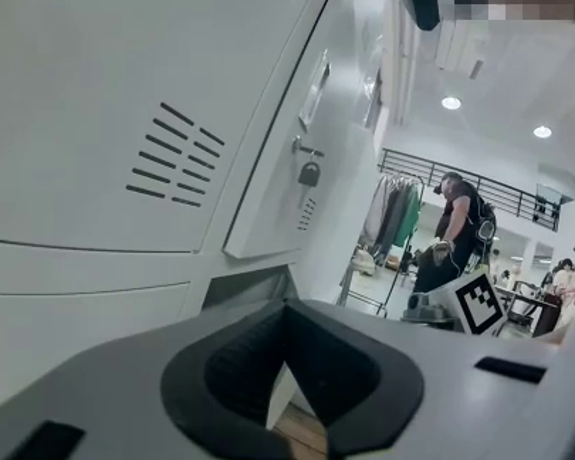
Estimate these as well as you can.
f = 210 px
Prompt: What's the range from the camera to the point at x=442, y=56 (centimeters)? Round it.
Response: About 288 centimeters

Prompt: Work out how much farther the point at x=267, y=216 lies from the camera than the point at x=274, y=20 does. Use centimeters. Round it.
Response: About 11 centimeters

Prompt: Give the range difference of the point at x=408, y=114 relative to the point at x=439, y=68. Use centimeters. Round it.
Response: About 171 centimeters

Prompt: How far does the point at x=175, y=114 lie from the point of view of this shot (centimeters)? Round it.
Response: About 12 centimeters

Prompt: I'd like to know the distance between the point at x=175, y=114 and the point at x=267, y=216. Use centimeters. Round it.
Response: About 16 centimeters

